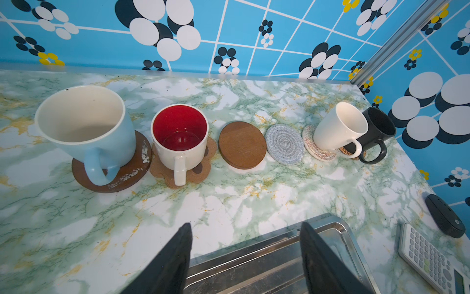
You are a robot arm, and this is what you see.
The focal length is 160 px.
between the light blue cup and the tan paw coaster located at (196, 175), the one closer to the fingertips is the tan paw coaster.
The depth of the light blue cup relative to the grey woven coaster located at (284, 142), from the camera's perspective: closer.
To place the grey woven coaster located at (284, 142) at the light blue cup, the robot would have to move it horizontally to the left in the image.
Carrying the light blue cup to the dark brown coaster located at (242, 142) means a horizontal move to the right in the frame.
